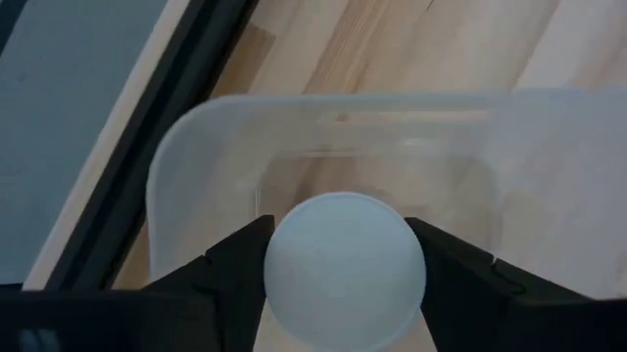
**How much farther from the camera is the spot at pixel [588, 190] than the round white cap at [343, 258]? (in cm) Reply in plain English.**
My estimate is 6.9 cm.

**How far into the scene is the spot at pixel [215, 22], counting from the camera? (in cm) Reply in plain English.**
The depth is 14.0 cm.

**What depth would a depth sensor at the camera report for the spot at pixel [498, 143]? (in cm) Reply in plain English.**
Somewhere near 15.3 cm.

**How far away does the bin at [197, 157] sit from the point where this was shot? (in cm) Reply in plain English.**
Around 15.4 cm.

**Guess how far the spot at pixel [587, 113] is from the lens. (in cm) Reply in plain English.**
15.2 cm from the camera.

**Report the depth value at the spot at pixel [479, 245]. (in cm) Reply in plain English.**
Depth: 15.4 cm.

**The spot at pixel [323, 165] is how far from the camera? (in cm) Reply in plain English.**
Estimated at 15.5 cm.

